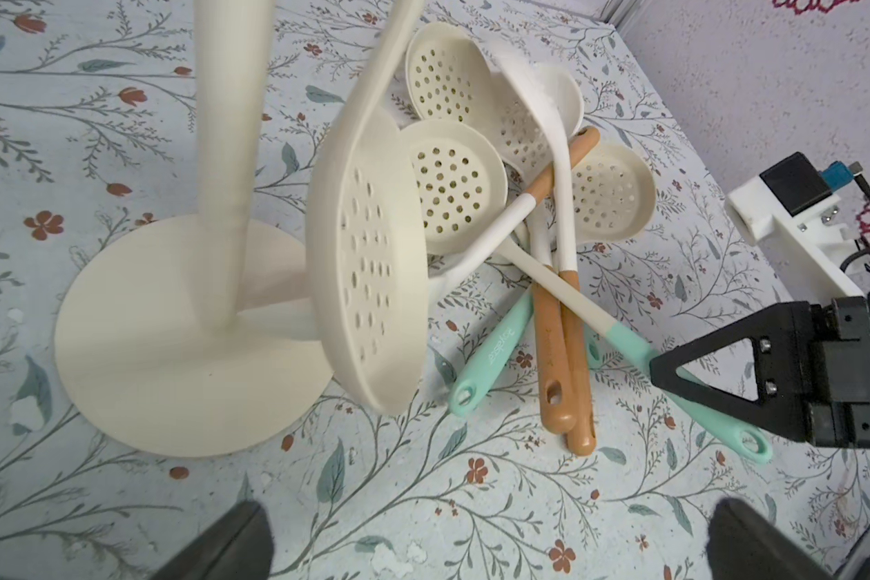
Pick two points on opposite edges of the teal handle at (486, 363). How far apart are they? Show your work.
True size ≈ 10.3 cm
Opposite edges: (453, 413), (531, 297)
Size in pixels = sqrt((531 - 453)^2 + (413 - 297)^2) = 140 px
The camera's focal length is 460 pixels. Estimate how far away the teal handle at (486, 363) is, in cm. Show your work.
Depth = focal length * true size / size in pixels = 460 * 10.3 / 140 = 33.8 cm
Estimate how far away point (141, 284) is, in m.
0.257
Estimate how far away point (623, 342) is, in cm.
30.1
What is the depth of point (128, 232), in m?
0.274
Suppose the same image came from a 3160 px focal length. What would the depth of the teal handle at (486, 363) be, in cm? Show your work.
Depth = focal length * true size / size in pixels = 3160 * 10.3 / 140 = 232.5 cm
